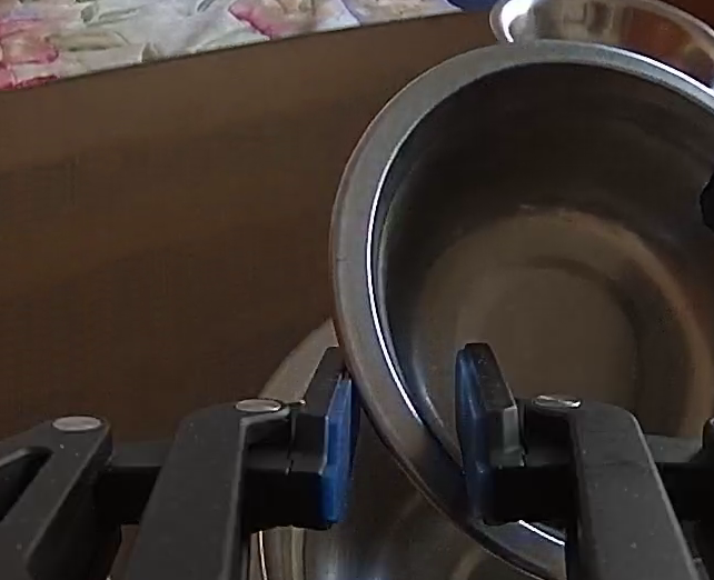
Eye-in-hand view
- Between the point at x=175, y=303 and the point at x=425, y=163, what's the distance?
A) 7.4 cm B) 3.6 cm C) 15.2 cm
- C
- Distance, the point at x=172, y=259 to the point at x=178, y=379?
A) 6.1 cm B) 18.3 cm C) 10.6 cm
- A
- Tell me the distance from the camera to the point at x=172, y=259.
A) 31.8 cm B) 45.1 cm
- A
